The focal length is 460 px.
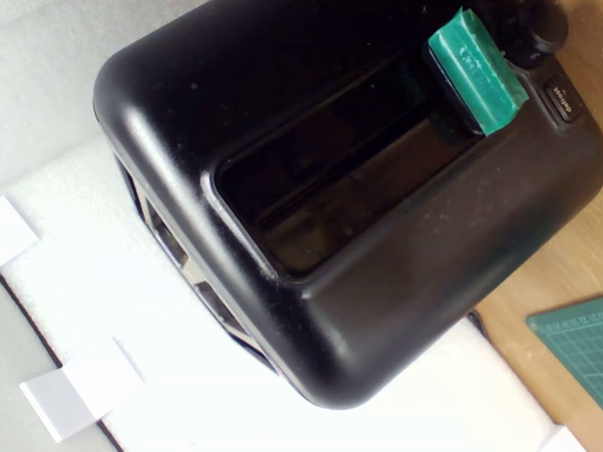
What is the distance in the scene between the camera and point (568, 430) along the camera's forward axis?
48.3cm

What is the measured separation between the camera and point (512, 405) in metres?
0.500

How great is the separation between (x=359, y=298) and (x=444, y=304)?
0.048m

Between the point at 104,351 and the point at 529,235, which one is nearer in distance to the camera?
the point at 529,235

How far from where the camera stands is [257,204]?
20.4cm

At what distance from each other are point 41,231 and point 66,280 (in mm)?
64

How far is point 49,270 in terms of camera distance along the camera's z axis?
52.1 centimetres

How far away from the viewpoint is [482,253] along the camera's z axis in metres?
0.233

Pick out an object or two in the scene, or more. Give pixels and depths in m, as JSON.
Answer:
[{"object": "toaster", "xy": [377, 250], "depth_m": 0.214}]

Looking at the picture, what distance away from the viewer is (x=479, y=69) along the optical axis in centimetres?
22.1

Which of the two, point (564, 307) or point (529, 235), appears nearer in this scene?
point (529, 235)

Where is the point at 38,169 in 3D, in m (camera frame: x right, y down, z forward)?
(-0.301, -0.065, 0.557)

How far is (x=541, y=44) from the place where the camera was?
23.4 cm

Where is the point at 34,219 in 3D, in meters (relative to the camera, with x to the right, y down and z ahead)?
(-0.295, -0.007, 0.537)

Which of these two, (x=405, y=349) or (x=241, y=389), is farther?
(x=241, y=389)

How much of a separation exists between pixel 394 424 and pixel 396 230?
1.129 feet

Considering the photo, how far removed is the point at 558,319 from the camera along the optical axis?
0.403 metres

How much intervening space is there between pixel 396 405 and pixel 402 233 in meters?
0.337
